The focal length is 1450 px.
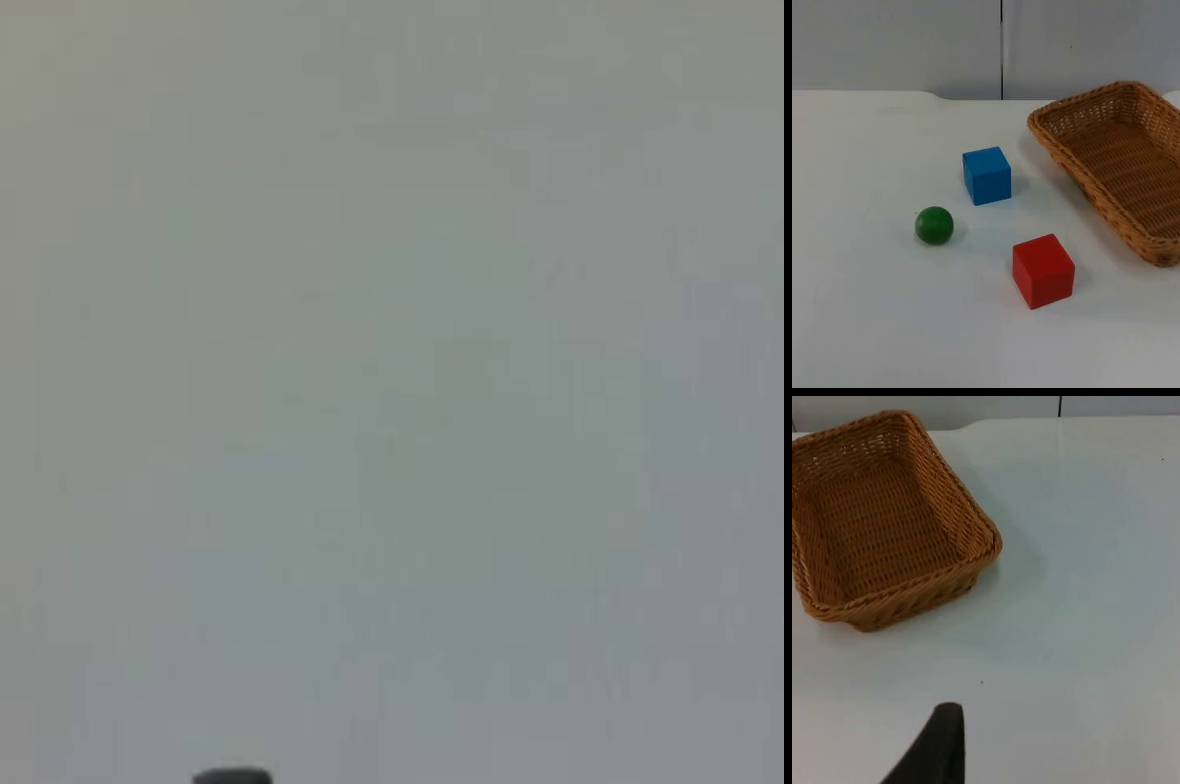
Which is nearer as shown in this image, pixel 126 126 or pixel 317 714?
pixel 317 714

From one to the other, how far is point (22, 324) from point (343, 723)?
218mm

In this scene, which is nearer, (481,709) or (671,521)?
(481,709)

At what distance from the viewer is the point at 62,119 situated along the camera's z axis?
65.5cm

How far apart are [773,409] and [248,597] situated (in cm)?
20.3

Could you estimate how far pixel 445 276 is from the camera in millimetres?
583

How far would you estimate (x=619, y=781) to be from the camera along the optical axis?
0.427 metres

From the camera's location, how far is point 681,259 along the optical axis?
0.590 m

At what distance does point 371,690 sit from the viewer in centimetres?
44.6

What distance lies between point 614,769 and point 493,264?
227 mm

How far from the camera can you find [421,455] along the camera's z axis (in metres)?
0.515

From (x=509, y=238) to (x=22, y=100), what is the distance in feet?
0.776

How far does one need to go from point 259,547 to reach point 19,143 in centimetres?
25.5

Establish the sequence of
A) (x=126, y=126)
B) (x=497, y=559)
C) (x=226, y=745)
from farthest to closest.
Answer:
(x=126, y=126)
(x=497, y=559)
(x=226, y=745)

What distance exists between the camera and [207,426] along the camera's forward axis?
0.523 metres

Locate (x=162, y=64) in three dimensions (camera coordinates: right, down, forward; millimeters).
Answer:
(-107, -153, 686)

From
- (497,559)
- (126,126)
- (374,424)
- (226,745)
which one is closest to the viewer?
(226,745)

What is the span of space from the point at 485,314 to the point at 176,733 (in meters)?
0.214

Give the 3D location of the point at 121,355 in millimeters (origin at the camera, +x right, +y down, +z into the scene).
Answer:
(-102, -14, 549)

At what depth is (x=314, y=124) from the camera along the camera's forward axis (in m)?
0.653

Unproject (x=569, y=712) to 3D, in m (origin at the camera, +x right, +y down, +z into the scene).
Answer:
(0.054, 0.097, 0.443)

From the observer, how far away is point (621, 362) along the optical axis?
0.549 m

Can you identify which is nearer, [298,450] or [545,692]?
[545,692]
